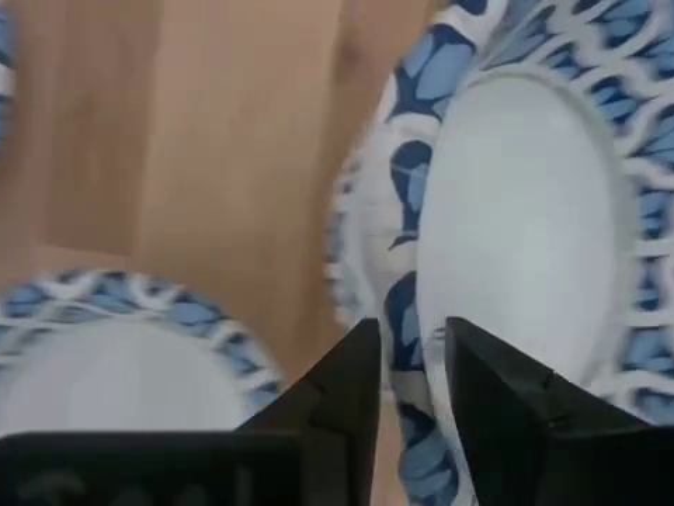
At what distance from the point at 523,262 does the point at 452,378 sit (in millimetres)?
82

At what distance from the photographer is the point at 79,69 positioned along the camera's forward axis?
0.231m

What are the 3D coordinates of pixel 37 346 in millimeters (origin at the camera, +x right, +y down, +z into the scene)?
(-145, 45, 229)

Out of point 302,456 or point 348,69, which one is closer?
point 302,456

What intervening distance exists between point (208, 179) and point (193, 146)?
0.058ft

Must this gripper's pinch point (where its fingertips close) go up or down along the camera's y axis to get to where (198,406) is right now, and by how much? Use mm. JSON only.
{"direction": "down", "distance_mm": 63}

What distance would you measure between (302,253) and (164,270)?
71 millimetres

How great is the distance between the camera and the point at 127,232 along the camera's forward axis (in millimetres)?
238

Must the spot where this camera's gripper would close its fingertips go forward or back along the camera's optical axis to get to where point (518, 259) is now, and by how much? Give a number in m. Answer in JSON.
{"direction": "forward", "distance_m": 0.055}

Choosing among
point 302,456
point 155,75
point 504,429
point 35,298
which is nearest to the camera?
point 302,456

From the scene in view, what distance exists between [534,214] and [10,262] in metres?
0.247

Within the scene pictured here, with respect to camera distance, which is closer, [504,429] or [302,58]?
[504,429]

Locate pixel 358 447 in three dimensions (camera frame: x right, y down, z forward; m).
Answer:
(0.003, 0.028, 0.066)

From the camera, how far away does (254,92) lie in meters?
0.235

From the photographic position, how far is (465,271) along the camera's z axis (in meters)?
0.167

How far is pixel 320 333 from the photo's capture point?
246mm

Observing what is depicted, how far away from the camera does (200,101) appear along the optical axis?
234mm

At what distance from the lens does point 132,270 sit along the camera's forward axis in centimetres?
24.0

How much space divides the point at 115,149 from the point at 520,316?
0.206 metres

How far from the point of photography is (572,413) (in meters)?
0.059

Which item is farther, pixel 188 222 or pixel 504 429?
pixel 188 222

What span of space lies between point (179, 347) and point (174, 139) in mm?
107

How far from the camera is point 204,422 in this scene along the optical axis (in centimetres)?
24.7

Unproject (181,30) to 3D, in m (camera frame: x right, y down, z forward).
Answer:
(-0.077, -0.111, 0.231)

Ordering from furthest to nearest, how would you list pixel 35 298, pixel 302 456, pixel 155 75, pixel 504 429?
pixel 155 75 > pixel 35 298 > pixel 504 429 > pixel 302 456

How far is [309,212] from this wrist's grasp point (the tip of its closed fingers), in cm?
14.2

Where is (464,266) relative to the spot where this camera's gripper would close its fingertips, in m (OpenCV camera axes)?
(0.029, -0.014, 0.058)
